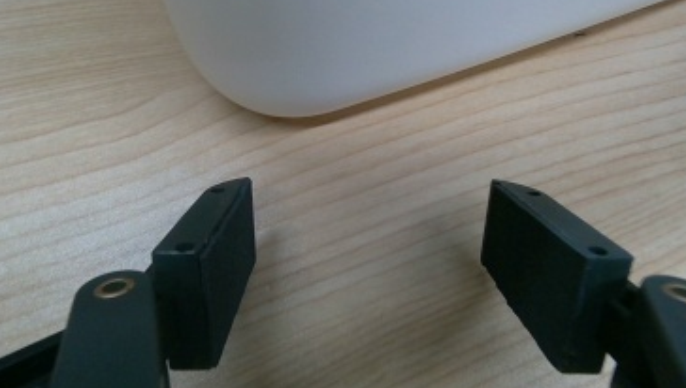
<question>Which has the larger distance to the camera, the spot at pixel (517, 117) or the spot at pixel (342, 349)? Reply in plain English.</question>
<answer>Between the spot at pixel (517, 117) and the spot at pixel (342, 349), the one lying at greater depth is the spot at pixel (517, 117).</answer>
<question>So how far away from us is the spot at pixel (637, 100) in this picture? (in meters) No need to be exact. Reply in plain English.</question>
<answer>From where the picture was taken, the spot at pixel (637, 100) is about 0.15 m away.</answer>
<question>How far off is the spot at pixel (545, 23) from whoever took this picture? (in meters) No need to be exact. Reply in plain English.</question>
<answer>The picture puts the spot at pixel (545, 23) at a depth of 0.13 m.</answer>
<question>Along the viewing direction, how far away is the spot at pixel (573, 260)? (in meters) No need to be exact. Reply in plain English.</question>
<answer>From the lens, the spot at pixel (573, 260) is about 0.07 m away.</answer>
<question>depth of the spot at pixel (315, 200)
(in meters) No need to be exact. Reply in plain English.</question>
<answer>In this image, the depth of the spot at pixel (315, 200) is roughly 0.12 m.</answer>
